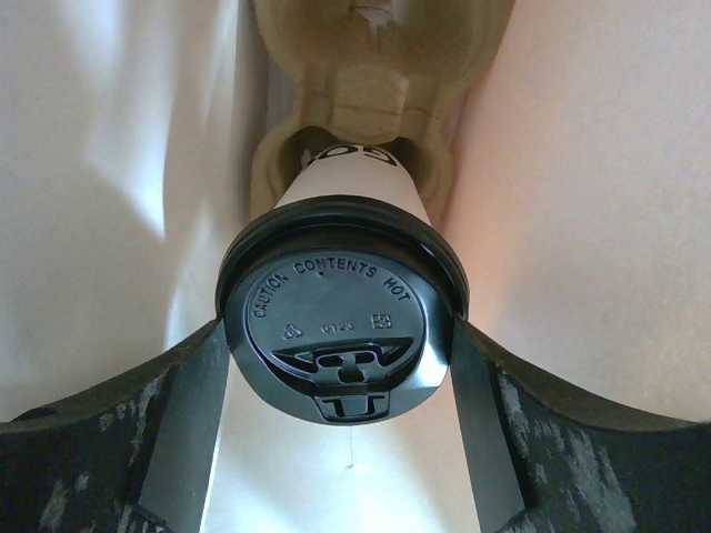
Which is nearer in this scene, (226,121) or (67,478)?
(67,478)

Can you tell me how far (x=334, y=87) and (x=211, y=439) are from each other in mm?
165

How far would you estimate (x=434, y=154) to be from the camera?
0.777ft

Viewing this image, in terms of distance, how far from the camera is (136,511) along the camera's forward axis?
0.266ft

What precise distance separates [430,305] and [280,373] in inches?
2.13

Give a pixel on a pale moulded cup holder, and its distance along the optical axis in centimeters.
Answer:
(367, 90), 21.1 centimeters

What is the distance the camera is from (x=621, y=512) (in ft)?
0.186

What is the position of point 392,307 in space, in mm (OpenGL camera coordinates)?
(10, -11, -128)

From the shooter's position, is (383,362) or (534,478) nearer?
(534,478)

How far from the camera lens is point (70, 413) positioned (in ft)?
0.234

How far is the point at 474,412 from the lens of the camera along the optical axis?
0.114 m

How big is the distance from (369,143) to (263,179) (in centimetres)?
5.9

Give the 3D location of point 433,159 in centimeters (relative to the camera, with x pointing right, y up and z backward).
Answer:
(4.1, 6.0, -23.9)

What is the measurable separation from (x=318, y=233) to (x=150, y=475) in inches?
2.81

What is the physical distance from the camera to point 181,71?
0.644ft

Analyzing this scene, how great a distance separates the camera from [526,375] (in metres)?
0.092

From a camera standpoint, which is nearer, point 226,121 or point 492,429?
point 492,429

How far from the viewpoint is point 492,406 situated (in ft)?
0.323
